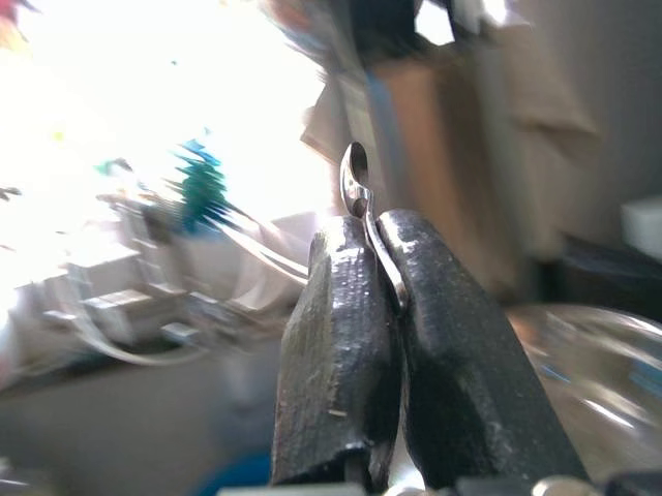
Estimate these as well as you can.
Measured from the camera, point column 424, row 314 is 2.4 in away.
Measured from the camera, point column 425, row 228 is 3.1 in away.
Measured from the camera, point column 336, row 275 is 2.5 in away.
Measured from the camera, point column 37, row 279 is 20.8 in away.
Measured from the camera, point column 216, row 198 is 16.8 in away.
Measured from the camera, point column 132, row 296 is 21.3 in away.
